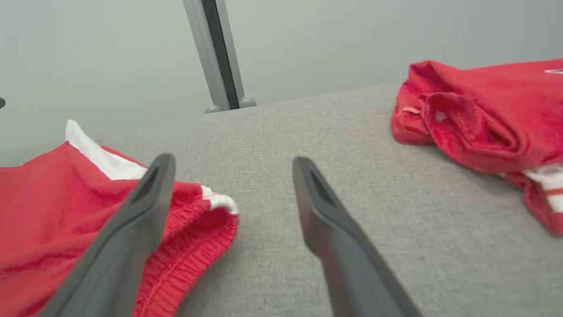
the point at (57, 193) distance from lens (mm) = 242
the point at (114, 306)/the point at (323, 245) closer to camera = point at (114, 306)
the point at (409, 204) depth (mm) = 203
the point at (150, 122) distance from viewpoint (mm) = 696
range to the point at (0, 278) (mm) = 161
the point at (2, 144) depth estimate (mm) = 704
